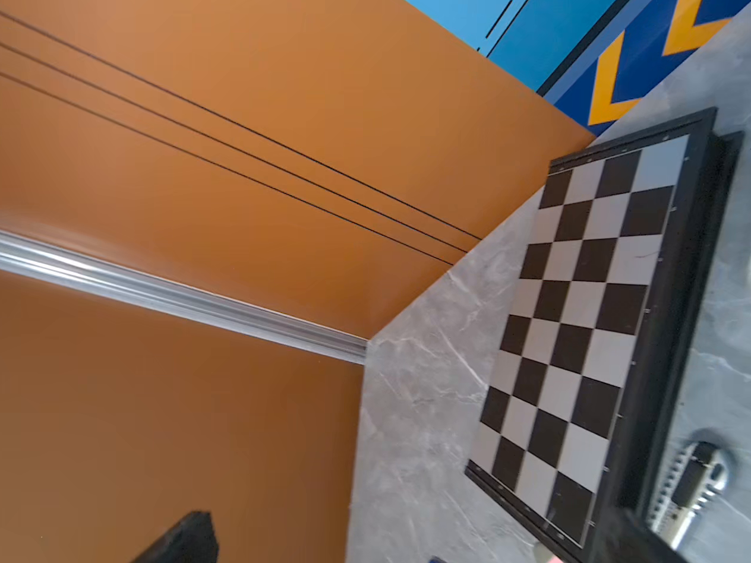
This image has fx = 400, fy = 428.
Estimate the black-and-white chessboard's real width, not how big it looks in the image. Width-wise, the black-and-white chessboard comes in at 0.148 meters.
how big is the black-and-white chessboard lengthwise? Along its longest axis, the black-and-white chessboard measures 0.318 meters.
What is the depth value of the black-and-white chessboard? From where the picture was taken, the black-and-white chessboard is about 0.323 meters away.
